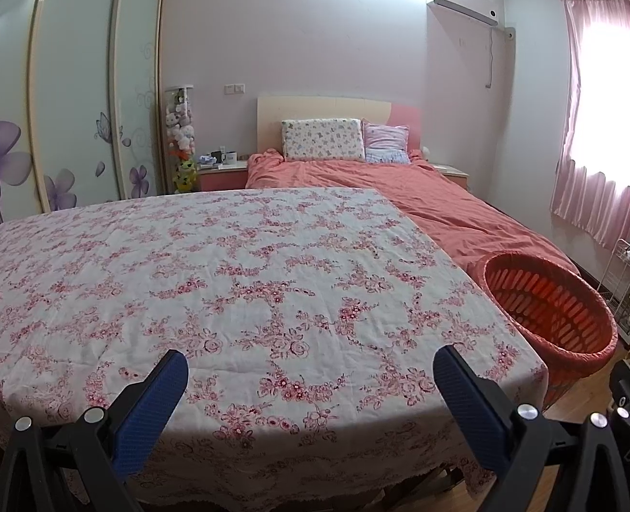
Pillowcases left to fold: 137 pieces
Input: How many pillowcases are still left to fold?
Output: There are 137 pieces left to fold.
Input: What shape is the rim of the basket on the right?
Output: The basket's rim is round.
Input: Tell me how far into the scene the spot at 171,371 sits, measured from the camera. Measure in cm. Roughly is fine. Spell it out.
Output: Ten centimetres
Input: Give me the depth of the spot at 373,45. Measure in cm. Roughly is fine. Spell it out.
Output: Two hundred nineteen centimetres
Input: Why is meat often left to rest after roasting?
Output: Resting helps the meat hold on to its juices when it is cut.
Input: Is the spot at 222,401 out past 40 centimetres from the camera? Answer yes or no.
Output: No
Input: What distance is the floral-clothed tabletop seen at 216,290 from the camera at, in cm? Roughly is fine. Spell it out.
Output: Thirty-two centimetres
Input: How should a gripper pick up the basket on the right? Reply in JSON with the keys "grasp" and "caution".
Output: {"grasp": "Pinch the rim with one jaw inside and one outside, then lift straight up", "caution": "Use gentle force, as the slotted sides may bend"}
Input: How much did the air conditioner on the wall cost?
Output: I can't tell its price from a photo.
